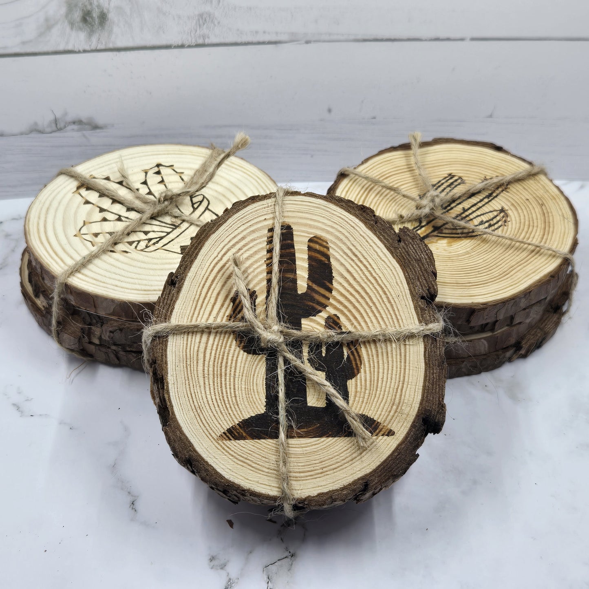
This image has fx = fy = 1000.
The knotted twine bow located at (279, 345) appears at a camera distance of 31.2 cm.
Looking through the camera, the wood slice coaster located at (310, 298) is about 32.3 cm away.
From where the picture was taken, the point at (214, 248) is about 32.3 cm away.
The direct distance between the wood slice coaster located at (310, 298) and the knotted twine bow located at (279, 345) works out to 2.0 cm.
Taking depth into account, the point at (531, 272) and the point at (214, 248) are 11.9 cm apart.
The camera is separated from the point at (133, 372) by 38.5 cm.
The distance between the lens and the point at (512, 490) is 35.4 cm.
